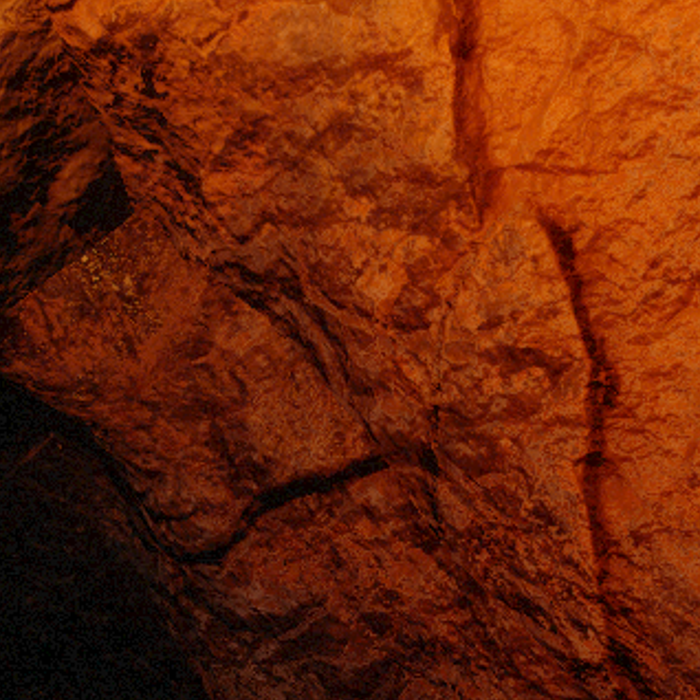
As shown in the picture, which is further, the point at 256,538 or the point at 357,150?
the point at 256,538

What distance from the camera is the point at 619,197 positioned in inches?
60.4

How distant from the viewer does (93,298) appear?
2.48 metres

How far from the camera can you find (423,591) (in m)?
2.06

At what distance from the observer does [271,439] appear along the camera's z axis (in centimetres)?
237

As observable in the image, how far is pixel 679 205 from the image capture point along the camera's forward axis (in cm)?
149

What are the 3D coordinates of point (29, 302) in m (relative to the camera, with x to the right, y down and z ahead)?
(-1.11, -0.16, 2.47)

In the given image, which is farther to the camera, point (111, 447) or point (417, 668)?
point (111, 447)

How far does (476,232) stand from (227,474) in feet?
4.13

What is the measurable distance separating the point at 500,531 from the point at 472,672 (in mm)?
500

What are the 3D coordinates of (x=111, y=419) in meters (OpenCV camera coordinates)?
(-0.86, 0.25, 2.53)

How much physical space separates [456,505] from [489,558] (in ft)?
0.52

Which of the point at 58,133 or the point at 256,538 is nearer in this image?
the point at 58,133

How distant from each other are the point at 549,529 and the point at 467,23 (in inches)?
47.8

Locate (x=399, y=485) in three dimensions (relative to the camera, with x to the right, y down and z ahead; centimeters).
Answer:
(15, 40, 208)

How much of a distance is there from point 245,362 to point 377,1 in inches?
48.0

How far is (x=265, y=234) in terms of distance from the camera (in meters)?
2.23

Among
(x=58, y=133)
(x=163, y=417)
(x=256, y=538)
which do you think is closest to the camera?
(x=58, y=133)

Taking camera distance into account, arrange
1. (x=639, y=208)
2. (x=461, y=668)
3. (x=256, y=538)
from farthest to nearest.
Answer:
(x=256, y=538)
(x=461, y=668)
(x=639, y=208)

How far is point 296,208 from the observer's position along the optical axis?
2106mm

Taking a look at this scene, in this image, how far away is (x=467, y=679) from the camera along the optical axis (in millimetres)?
2004

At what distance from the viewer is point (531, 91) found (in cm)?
159

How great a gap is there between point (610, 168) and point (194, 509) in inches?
70.6
